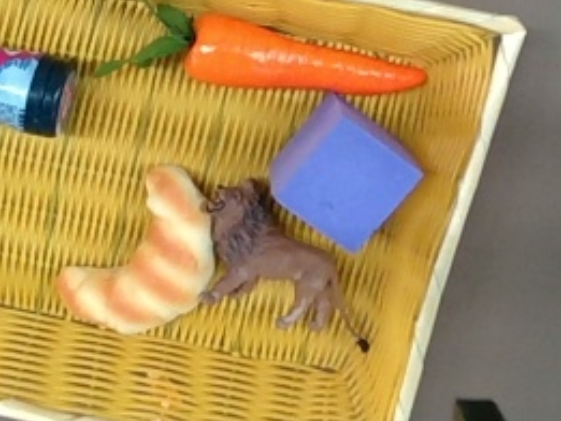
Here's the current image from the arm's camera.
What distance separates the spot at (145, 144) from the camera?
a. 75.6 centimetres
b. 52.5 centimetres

b

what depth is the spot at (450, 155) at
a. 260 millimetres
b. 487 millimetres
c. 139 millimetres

b

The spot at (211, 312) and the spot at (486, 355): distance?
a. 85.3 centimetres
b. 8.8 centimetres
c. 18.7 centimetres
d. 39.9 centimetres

c

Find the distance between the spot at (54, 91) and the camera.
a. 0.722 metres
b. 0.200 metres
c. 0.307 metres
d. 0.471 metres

d

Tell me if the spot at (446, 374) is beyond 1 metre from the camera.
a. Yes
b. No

b

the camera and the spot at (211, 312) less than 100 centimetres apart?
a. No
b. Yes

b

